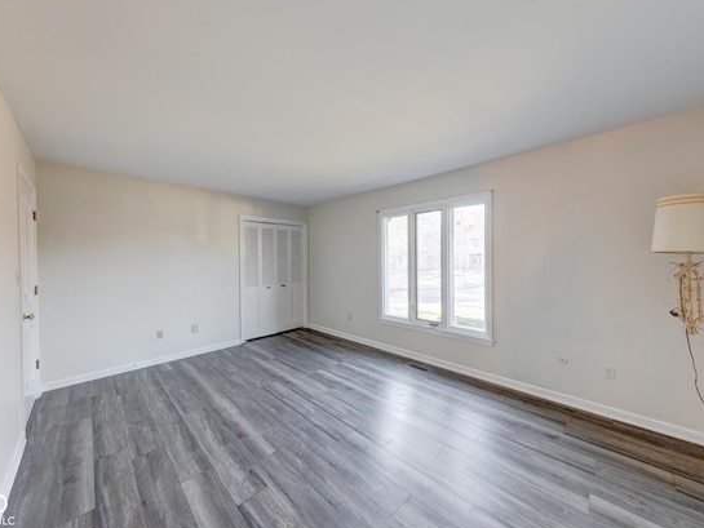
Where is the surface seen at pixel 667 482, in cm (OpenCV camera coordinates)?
(193, 134, 173)

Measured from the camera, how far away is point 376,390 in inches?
117

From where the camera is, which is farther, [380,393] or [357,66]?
[380,393]

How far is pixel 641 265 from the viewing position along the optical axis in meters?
2.25

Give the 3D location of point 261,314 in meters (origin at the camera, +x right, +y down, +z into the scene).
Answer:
(-1.56, 0.87, 4.94)

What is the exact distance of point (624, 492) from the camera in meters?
1.67

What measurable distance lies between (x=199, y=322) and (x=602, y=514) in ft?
14.7

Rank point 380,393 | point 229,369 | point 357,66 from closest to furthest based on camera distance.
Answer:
point 357,66
point 380,393
point 229,369

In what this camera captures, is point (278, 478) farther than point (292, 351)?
No

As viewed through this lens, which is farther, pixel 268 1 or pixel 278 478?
pixel 278 478

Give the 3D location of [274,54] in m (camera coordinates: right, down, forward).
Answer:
(-0.40, -1.09, 1.49)

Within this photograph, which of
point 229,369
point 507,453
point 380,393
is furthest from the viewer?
point 229,369

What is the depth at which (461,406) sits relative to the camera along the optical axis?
2647mm

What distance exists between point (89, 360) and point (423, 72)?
439 cm

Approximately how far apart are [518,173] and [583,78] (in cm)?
127

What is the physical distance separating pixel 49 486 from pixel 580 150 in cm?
460

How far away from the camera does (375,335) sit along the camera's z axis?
14.4ft

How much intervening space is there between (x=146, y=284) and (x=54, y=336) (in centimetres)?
97

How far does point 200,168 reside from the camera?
3.31 metres

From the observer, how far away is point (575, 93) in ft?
5.97

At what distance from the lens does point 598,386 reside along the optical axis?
2462mm

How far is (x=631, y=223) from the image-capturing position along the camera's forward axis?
7.48 feet

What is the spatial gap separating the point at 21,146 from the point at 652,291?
521 cm
